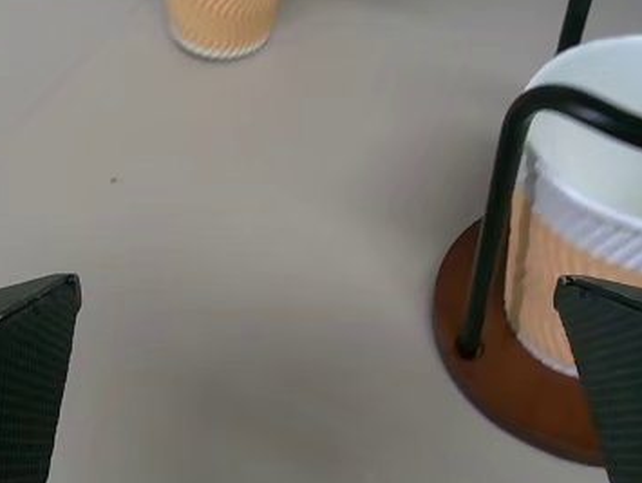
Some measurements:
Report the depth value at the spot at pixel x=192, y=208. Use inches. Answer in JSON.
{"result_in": 11.9}

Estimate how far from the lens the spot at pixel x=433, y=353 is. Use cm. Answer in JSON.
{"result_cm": 25.6}

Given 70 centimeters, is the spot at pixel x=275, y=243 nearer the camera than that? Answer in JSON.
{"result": true}

